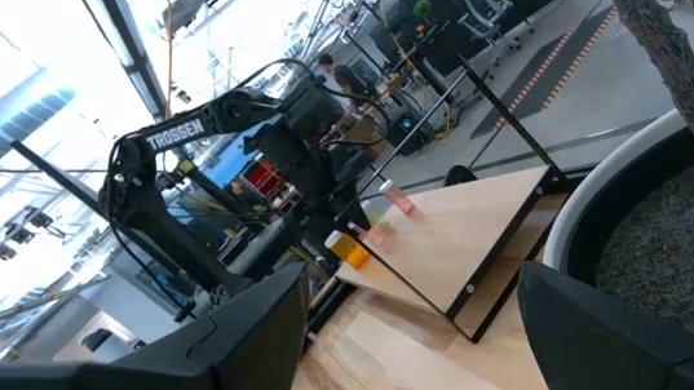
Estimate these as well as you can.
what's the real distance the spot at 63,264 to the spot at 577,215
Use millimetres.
4467mm.
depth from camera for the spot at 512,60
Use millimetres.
4353mm.
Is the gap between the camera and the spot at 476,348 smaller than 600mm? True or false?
True.
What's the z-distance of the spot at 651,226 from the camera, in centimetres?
16.6cm.
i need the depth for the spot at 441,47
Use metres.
4.049m.
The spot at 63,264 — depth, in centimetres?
378.5cm.
